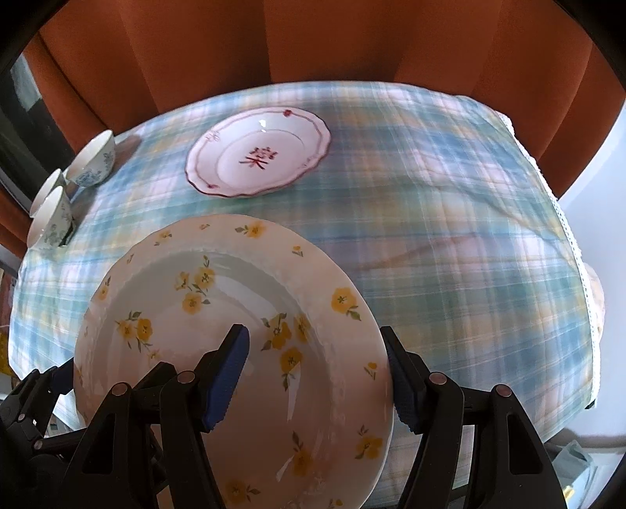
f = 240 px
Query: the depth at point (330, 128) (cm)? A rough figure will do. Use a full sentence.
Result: In camera coordinates, point (330, 128) has a depth of 29cm.
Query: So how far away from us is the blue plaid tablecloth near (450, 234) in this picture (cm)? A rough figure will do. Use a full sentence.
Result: Relative to the camera, the blue plaid tablecloth near (450, 234) sits at a depth of 21cm.
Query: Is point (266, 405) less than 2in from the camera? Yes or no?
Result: No.
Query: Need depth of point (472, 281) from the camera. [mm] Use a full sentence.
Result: From the lens, point (472, 281) is about 194mm away.
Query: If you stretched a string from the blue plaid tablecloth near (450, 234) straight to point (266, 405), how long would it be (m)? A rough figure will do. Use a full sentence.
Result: The distance separating the blue plaid tablecloth near (450, 234) and point (266, 405) is roughly 0.22m.
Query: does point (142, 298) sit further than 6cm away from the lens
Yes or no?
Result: Yes.
